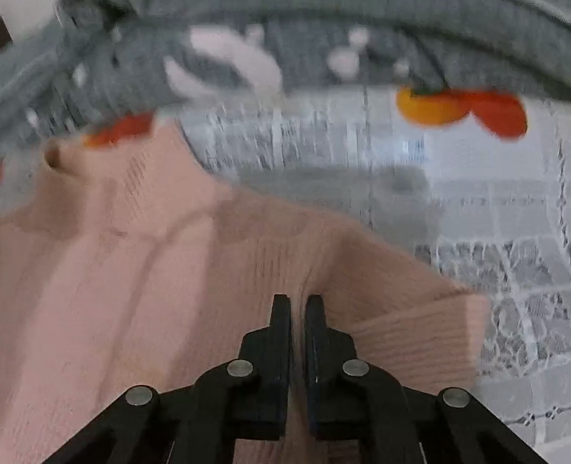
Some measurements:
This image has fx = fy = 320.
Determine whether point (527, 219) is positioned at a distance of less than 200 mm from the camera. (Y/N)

Y

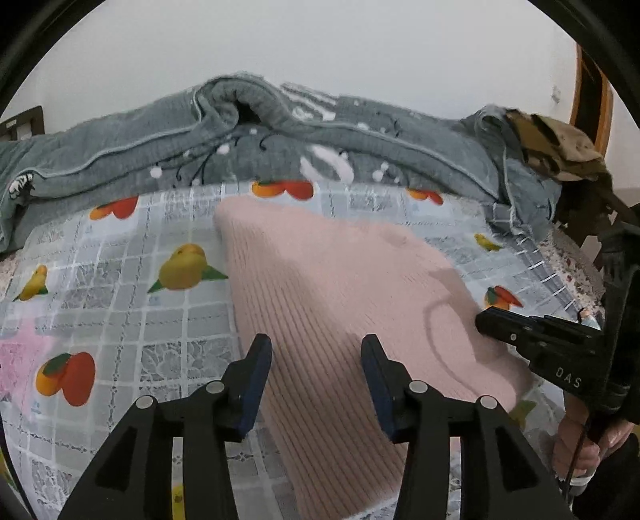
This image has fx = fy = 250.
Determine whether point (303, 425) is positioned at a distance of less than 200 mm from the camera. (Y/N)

Y

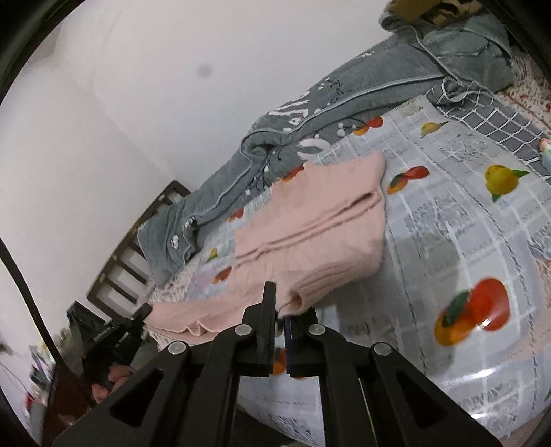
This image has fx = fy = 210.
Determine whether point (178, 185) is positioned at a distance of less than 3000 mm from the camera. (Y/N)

Y

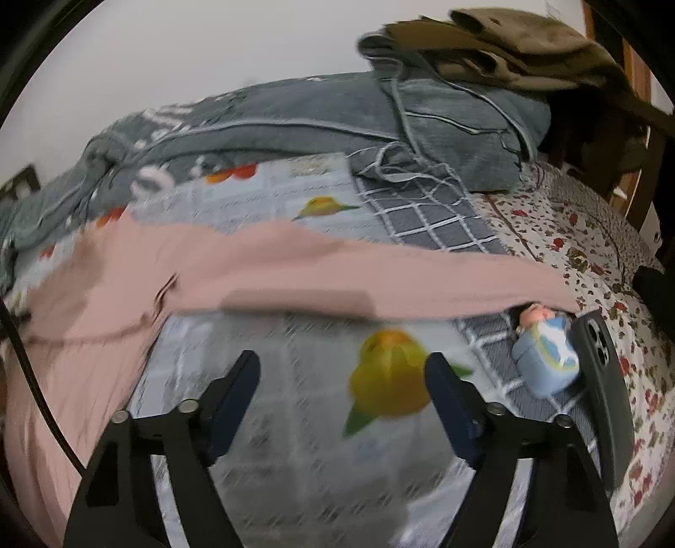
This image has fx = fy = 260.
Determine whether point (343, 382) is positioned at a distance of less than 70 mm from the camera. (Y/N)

N

